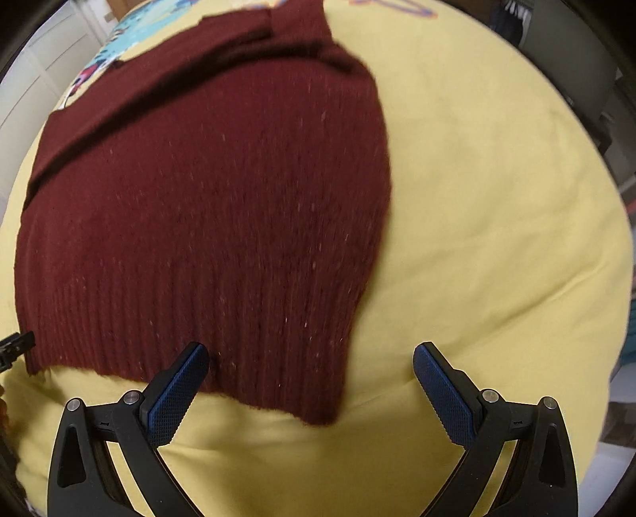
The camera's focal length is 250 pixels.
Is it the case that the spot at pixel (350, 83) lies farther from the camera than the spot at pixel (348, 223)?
yes
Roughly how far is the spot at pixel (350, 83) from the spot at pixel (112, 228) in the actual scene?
19.8 cm
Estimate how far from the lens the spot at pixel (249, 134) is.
13.1 cm
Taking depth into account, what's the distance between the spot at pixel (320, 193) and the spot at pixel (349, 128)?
5.0 cm
